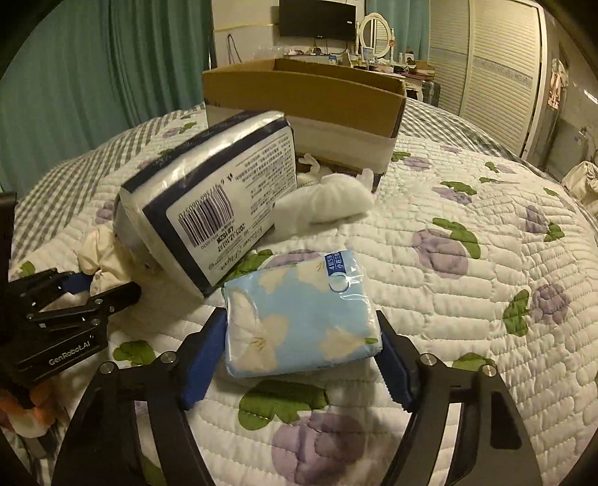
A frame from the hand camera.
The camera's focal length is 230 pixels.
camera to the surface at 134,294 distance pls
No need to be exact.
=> 14 cm
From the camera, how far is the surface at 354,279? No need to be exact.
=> 10 cm
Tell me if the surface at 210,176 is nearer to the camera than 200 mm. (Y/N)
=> Y
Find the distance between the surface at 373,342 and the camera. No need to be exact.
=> 9 cm
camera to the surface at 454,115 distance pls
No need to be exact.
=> 40 cm
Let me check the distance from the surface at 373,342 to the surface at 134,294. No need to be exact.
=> 17 cm
